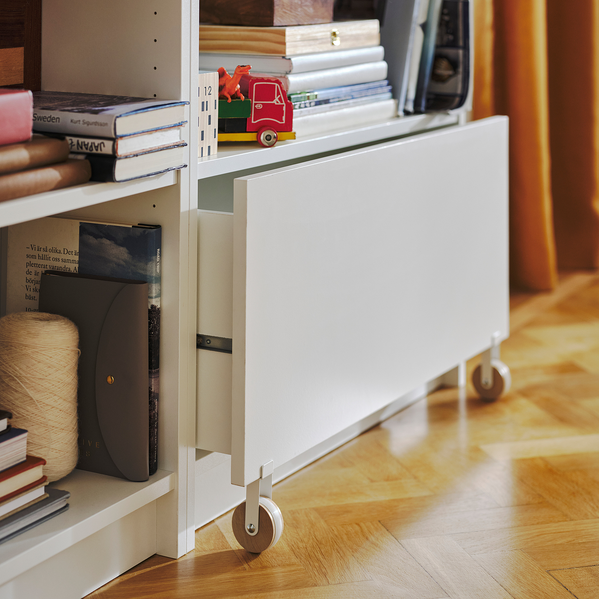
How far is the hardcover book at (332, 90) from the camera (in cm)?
245.5
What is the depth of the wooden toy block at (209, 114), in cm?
222.8
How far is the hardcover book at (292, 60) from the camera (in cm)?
239.0
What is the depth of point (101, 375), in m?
2.201
